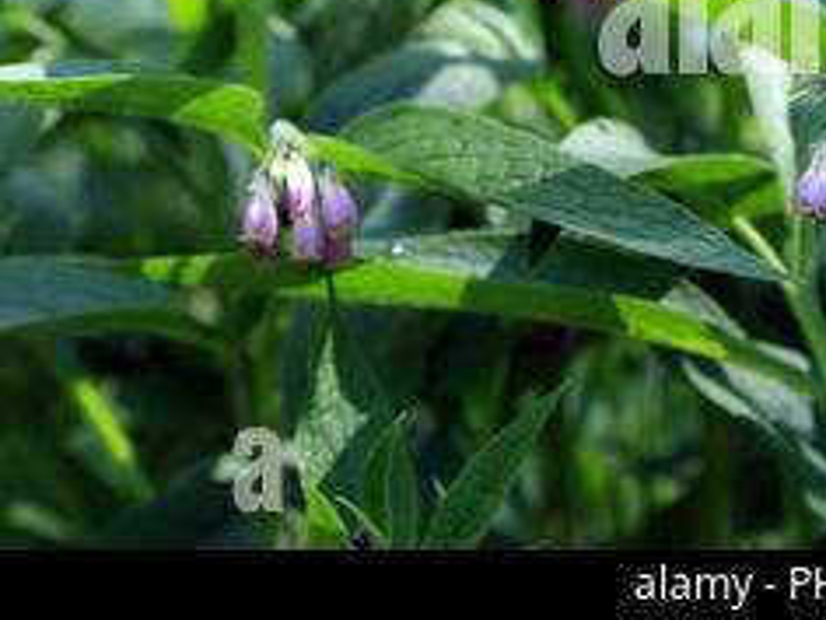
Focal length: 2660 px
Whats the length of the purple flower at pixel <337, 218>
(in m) 0.016 metres
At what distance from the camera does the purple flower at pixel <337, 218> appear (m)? 0.469 metres
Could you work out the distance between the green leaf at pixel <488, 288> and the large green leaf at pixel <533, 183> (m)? 0.035 metres
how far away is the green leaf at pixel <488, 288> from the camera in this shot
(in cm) 48.6 centimetres
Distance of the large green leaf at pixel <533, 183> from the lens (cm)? 46.0 centimetres
